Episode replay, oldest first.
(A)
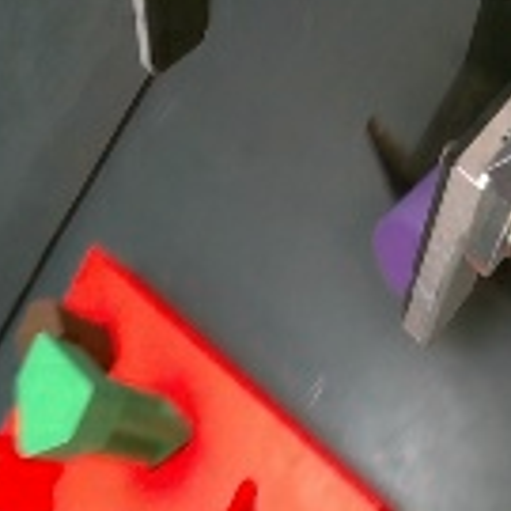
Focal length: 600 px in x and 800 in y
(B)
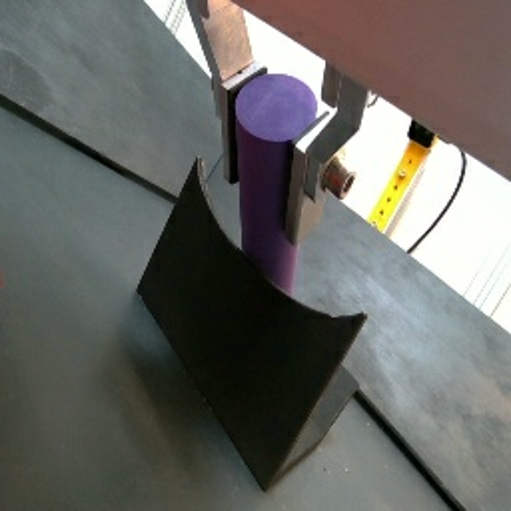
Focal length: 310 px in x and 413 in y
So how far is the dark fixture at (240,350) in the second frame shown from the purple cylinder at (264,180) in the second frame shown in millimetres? 68 millimeters
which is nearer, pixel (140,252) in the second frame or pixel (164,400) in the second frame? pixel (164,400) in the second frame
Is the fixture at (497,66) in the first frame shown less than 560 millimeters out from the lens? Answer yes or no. yes
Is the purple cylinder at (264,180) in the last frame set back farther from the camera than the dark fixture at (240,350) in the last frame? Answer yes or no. no
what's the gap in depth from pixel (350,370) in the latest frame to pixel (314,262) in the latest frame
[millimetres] 88 millimeters
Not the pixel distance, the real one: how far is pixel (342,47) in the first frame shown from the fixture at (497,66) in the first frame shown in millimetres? 107 millimeters
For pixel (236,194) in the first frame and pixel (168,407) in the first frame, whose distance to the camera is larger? pixel (236,194) in the first frame
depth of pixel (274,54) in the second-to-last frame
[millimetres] 441 millimeters
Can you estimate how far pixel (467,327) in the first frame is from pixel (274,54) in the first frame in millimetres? 204 millimeters
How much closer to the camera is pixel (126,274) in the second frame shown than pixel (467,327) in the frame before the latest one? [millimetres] 135 millimeters
